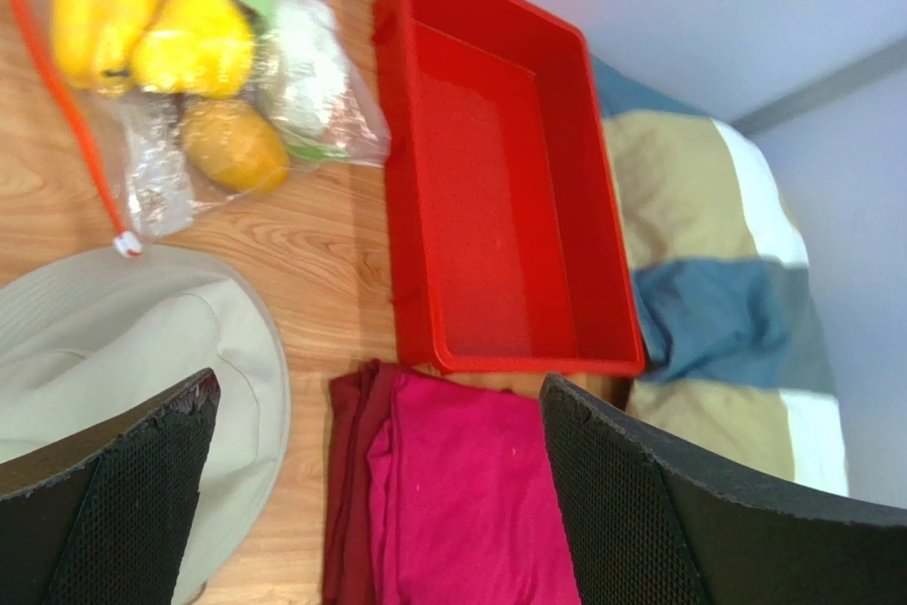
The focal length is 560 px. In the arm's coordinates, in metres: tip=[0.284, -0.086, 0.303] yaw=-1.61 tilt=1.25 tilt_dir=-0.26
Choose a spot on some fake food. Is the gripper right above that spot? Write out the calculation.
Fake food: pixel (193, 77)
Where the gripper would land: (154, 448)
Offset right in the image ≈ -0.022 m (as if seen from straight overhead; perspective puts the point's pixel right of the landing spot)
Offset up in the image ≈ 0.242 m
Image right, in the arm's axes = (cos(yaw), sin(yaw)) = (cos(-1.61), sin(-1.61)) = (-0.039, -0.999)
Image up, in the arm's axes = (-sin(yaw), cos(yaw)) = (0.999, -0.039)
Move = offset right × image right + offset up × image up = -0.022 × (-0.039, -0.999) + 0.242 × (0.999, -0.039) = (0.243, 0.013) m
Goal = tip + move = (0.284, -0.086) + (0.243, 0.013) = (0.527, -0.073) m
Length of the move = √(0.243² + 0.013²) = 0.243 m
Lined up (within 0.02 m)? 0.243 ≥ 0.02, so no
